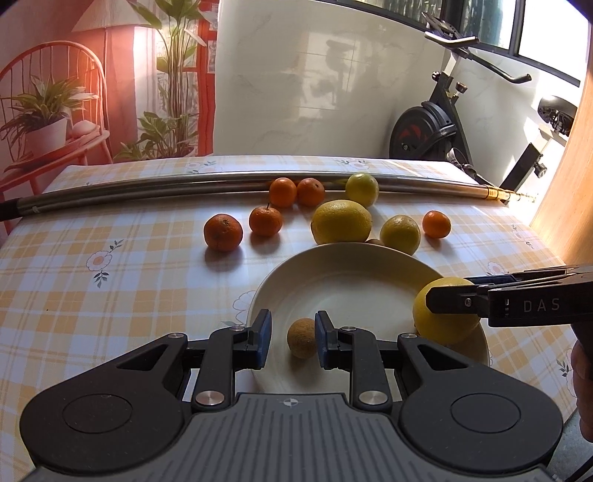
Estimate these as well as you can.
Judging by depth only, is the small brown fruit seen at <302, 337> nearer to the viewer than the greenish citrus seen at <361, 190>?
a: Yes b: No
a
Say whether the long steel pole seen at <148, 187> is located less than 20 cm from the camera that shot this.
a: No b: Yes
a
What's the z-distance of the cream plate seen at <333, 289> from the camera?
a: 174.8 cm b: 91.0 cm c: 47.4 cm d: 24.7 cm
d
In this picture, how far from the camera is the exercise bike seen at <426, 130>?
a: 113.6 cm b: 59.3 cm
a
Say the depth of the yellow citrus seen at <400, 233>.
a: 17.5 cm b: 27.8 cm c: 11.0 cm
b
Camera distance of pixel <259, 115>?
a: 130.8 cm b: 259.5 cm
a
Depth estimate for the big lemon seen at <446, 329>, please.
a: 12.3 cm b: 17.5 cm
b
